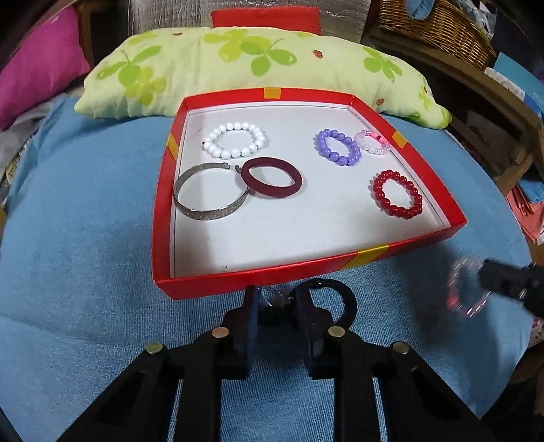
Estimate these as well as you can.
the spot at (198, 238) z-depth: 14.6 cm
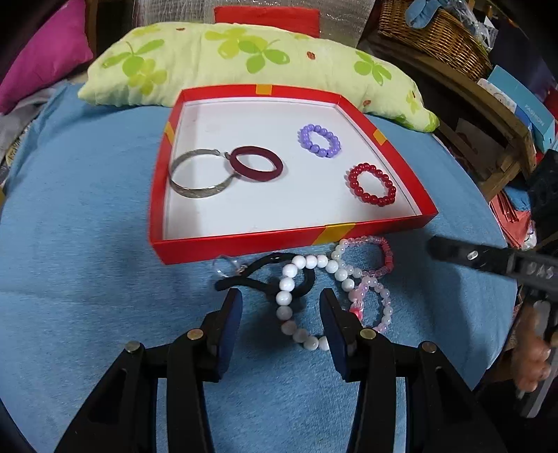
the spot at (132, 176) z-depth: 17.3 cm
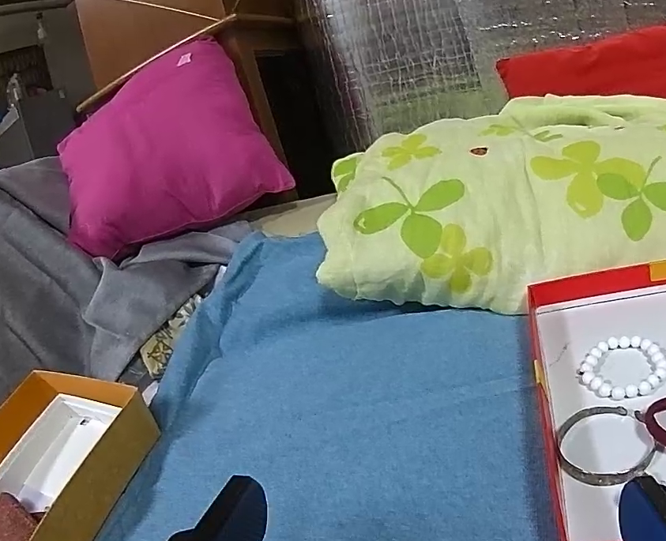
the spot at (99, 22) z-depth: 91.7 cm
